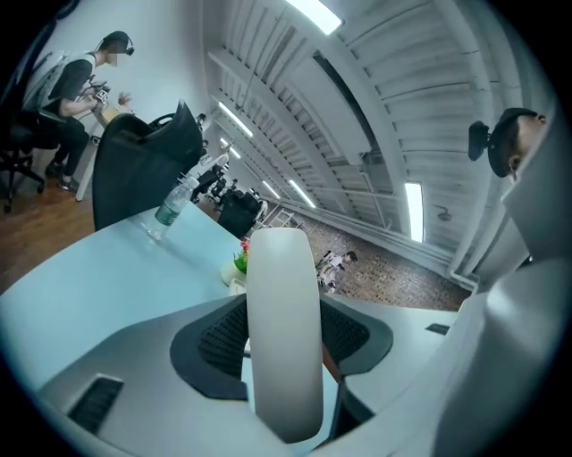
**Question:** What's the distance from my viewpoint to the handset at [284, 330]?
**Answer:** About 7.6 cm

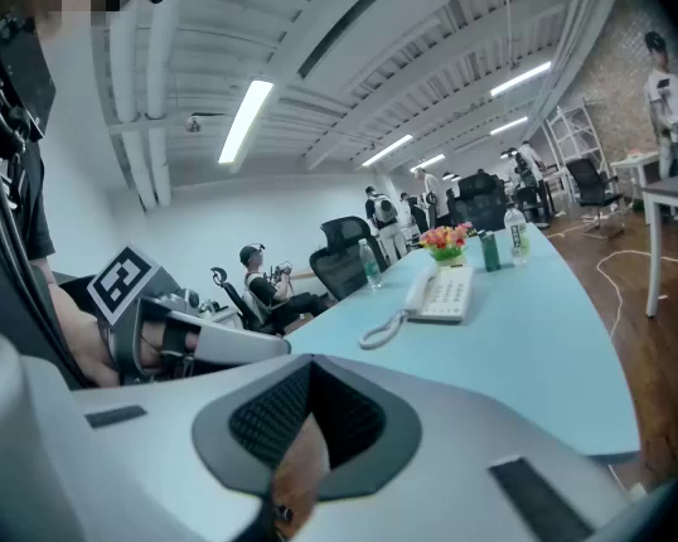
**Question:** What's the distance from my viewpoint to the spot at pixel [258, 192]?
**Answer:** About 287.4 cm

